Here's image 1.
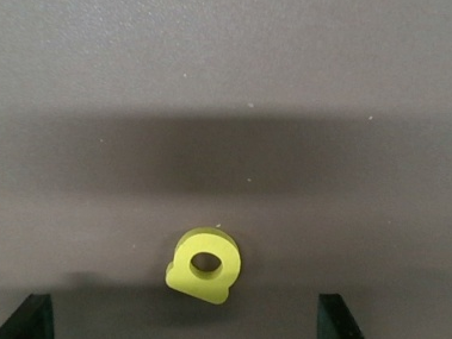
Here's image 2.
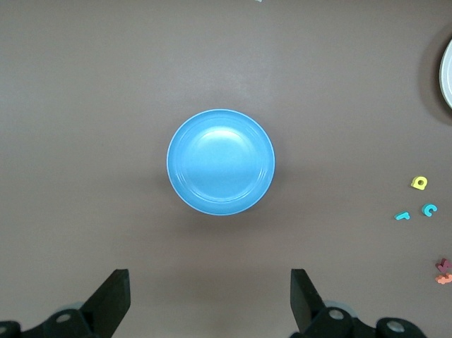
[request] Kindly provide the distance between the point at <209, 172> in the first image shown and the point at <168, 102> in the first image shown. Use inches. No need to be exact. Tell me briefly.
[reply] Somewhere around 1 inch.
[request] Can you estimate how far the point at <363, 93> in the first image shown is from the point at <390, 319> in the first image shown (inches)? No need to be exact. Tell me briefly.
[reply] About 4 inches.
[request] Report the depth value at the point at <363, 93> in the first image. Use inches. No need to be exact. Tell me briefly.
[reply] Somewhere near 7 inches.
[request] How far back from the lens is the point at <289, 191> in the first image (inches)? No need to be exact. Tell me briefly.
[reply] Roughly 7 inches.
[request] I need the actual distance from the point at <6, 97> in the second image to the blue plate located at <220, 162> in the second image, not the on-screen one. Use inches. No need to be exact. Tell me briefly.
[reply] Approximately 16 inches.
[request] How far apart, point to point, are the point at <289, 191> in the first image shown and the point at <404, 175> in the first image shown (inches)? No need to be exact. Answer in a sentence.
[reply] They're about 2 inches apart.
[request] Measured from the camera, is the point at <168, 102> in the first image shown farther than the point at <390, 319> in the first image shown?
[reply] No.
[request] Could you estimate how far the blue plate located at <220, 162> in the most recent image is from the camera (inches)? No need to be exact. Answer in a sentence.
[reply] It's 20 inches away.
